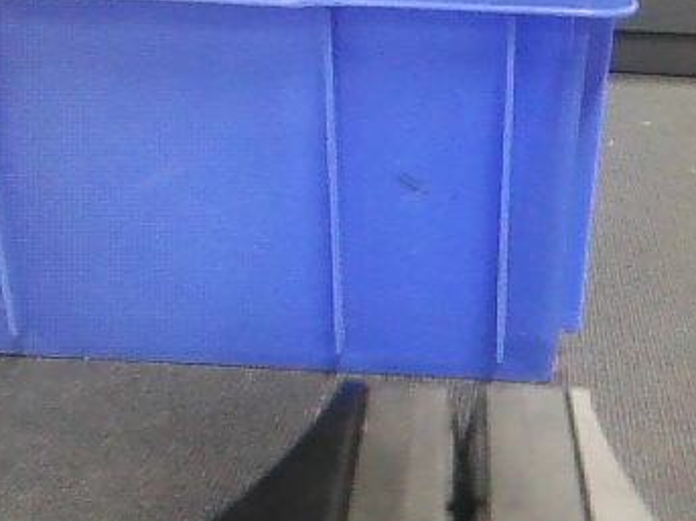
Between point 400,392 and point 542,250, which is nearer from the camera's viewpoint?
point 400,392

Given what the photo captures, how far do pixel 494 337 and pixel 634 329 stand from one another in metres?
0.084

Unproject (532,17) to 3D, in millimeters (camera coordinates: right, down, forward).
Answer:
(64, -84, 340)

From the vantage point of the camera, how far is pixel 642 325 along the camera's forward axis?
45.3cm

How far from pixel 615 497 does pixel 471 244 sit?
11.84 inches

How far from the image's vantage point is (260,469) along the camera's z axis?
35.0 cm

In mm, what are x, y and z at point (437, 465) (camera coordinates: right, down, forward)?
(8, 19, 94)

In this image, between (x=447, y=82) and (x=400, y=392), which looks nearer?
(x=400, y=392)

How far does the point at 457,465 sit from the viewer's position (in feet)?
0.312

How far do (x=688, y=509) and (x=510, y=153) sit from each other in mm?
142

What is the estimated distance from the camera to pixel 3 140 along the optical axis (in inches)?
15.42

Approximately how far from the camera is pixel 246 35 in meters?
0.360

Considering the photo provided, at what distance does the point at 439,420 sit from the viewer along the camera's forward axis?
10.2cm

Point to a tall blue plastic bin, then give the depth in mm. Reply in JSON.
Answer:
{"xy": [224, 142], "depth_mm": 382}

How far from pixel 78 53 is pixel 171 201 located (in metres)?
0.064

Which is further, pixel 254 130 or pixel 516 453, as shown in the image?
pixel 254 130

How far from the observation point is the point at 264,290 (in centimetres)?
40.5

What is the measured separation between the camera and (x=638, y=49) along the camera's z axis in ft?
2.912
